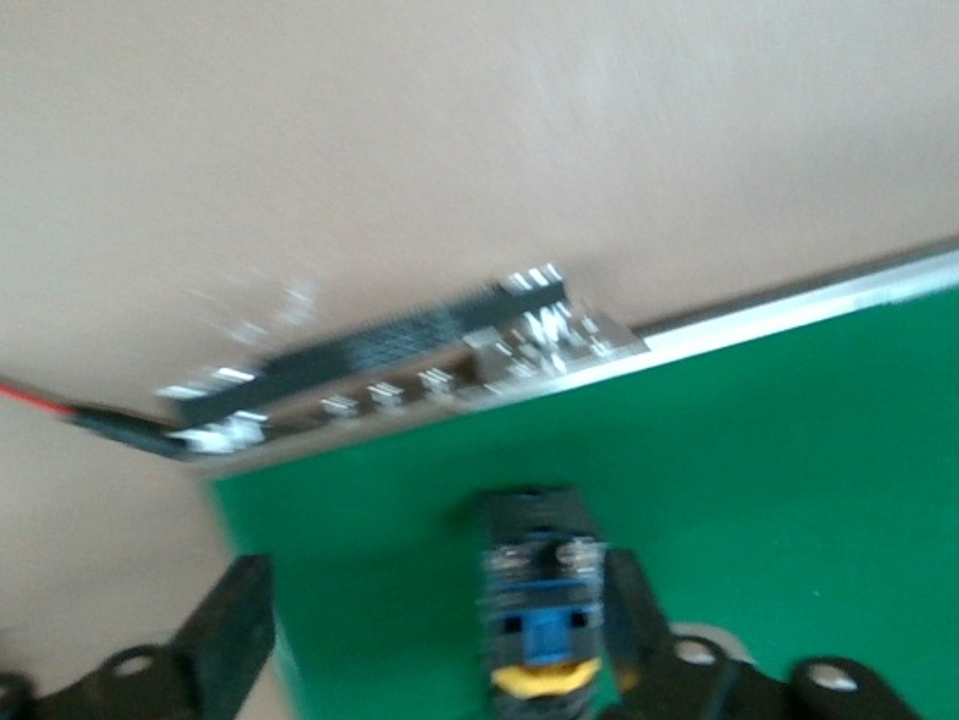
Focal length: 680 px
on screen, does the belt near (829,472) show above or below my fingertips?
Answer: above
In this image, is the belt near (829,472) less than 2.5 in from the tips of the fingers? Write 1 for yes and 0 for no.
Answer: 0
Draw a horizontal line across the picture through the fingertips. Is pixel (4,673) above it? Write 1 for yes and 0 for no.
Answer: 0
